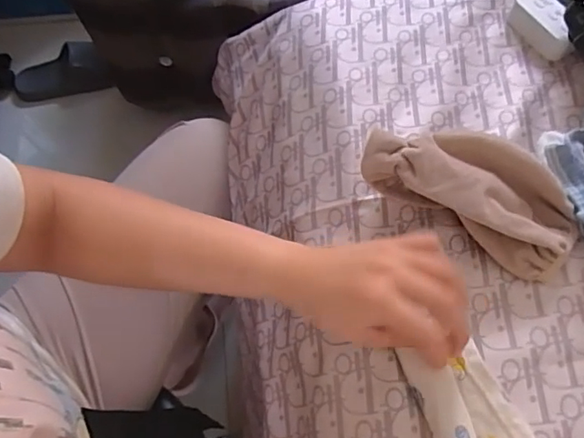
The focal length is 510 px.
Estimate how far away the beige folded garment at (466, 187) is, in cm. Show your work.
Endpoints: (371, 131), (568, 255)
Actual size ≈ 19.1 cm
Size in the image = √((568 − 371)² + (255 − 131)²) = 233 px
Distance = focal length × actual size ÷ size in the image = 510 × 19.1 ÷ 233 = 41.8 cm
